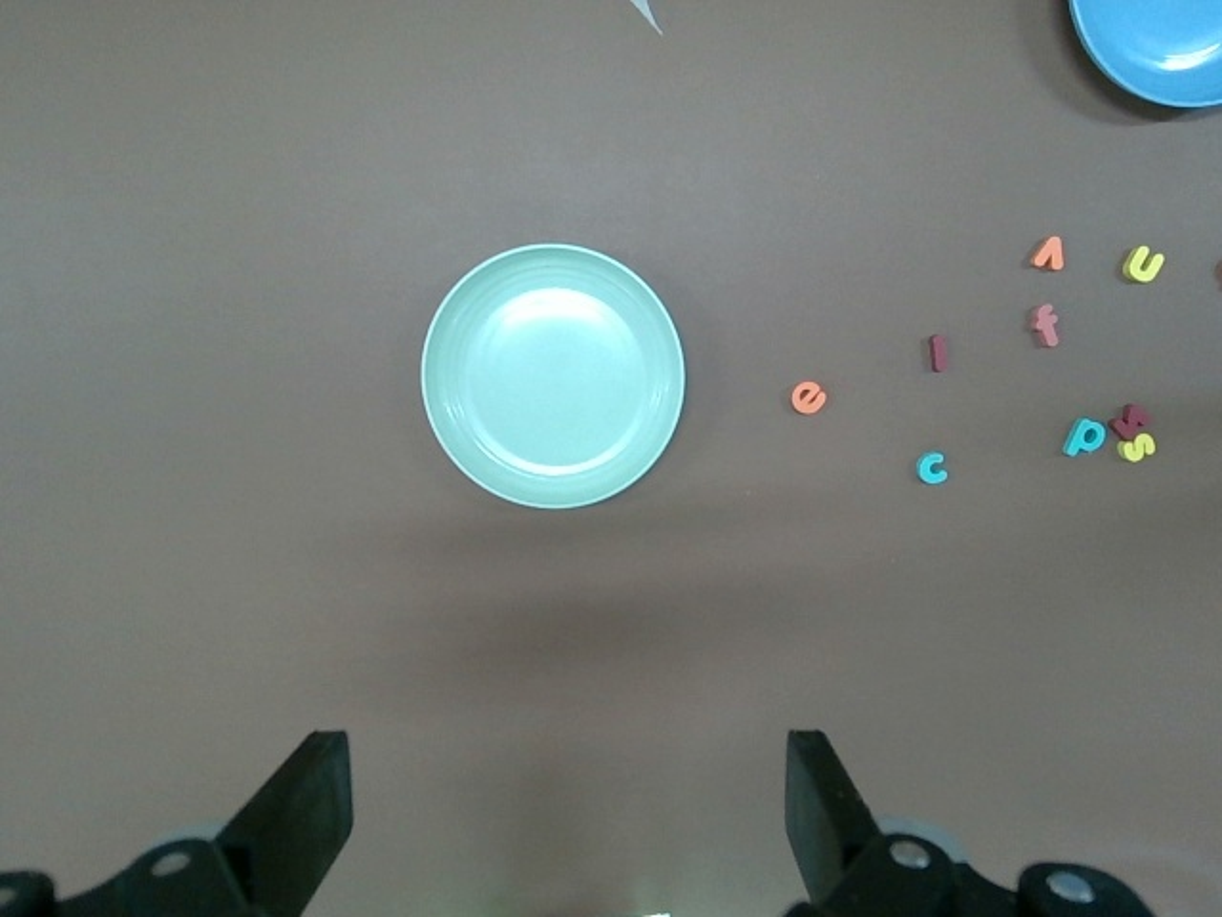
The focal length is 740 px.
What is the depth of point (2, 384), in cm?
57.0
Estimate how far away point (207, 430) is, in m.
0.580
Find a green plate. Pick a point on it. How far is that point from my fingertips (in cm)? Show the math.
Where the fingertips would meet: at (570, 746), depth ≈ 16.4 cm
Green plate: at (554, 354), depth ≈ 56.9 cm
Ahead = object depth - fingertip depth = 56.9 - 16.4 = 40.5 cm
Right of the fingertips ≈ -3.8 cm
Down from the fingertips ≈ -14.9 cm
Distance = √(ahead² + right² + down²) = √(40.5² + (-3.8)² + (-14.9)²) = 43.3 cm
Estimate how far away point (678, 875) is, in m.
0.656
